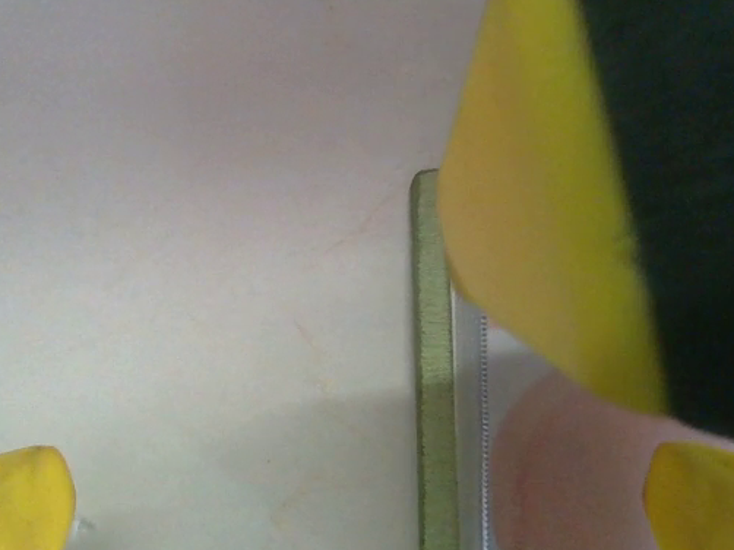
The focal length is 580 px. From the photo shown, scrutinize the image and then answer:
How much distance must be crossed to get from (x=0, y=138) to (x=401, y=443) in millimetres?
112

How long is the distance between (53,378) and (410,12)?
11.6 cm

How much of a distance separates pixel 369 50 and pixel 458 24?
0.075 ft

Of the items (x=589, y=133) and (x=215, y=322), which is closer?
(x=589, y=133)

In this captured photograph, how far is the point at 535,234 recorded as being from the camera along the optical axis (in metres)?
0.044

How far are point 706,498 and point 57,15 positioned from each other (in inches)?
6.24

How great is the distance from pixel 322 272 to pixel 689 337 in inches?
3.84

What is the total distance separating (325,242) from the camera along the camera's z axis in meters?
0.128

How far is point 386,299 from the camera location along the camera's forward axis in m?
0.128

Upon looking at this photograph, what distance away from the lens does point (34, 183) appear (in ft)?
0.409

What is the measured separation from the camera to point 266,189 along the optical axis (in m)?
0.129

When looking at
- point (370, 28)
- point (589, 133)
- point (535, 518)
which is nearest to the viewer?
point (589, 133)

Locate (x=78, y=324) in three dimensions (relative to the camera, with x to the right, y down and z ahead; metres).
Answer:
(-0.062, 0.011, 0.122)

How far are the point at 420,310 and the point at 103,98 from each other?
0.285 ft

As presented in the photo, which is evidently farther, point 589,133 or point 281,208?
point 281,208

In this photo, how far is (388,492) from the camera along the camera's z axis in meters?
0.123

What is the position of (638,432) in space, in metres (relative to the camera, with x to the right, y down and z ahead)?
(0.054, 0.031, 0.116)

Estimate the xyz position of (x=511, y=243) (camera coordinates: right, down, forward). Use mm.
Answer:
(12, -3, 48)

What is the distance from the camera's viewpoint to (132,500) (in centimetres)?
11.8

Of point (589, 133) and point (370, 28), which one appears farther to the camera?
point (370, 28)

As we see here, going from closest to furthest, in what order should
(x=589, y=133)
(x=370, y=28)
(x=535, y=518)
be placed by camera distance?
1. (x=589, y=133)
2. (x=535, y=518)
3. (x=370, y=28)

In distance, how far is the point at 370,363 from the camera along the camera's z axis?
4.95 inches

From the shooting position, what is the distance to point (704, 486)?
82mm
